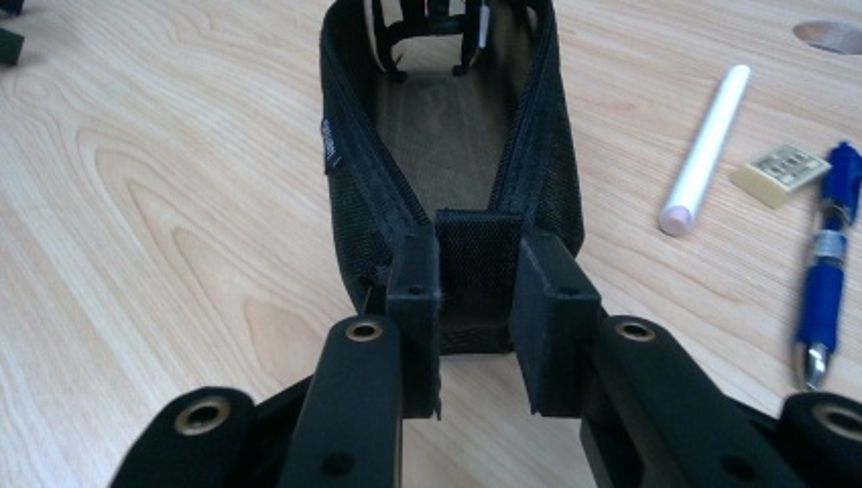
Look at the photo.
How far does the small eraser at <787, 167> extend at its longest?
3.3 centimetres

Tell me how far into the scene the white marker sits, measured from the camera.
18.9 centimetres

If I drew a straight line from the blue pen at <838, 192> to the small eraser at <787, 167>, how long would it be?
2.2 centimetres

